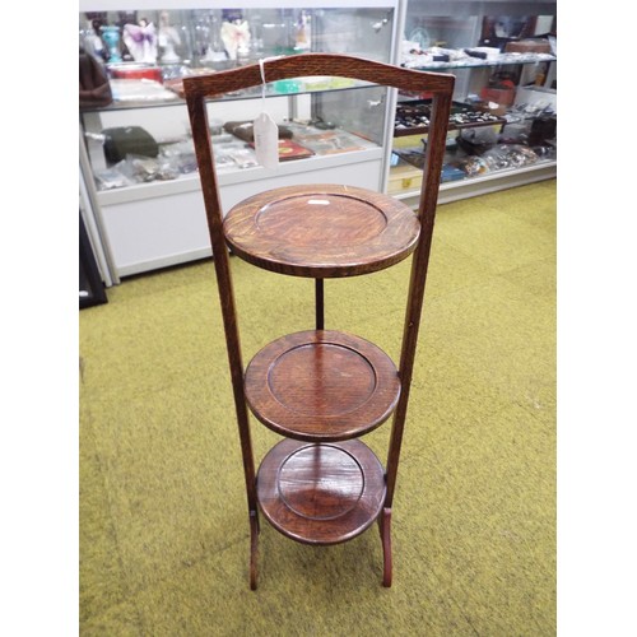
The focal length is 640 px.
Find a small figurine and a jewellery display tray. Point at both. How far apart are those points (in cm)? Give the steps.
Small figurine: pixel (168, 38), depth ≈ 171.1 cm
Jewellery display tray: pixel (422, 116), depth ≈ 215.0 cm
Offset in the image plane ≈ 75.6 cm
Depth offset = 215.0 − 171.1 = 43.9 cm
Straight-line distance = √(offset in the image plane² + depth offset²) = √(75.6² + 43.9²) = 87.4 cm
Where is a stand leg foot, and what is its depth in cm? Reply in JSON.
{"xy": [386, 545], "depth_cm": 104.0}
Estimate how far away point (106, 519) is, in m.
1.133
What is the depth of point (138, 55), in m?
1.668
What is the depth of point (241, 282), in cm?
172.9
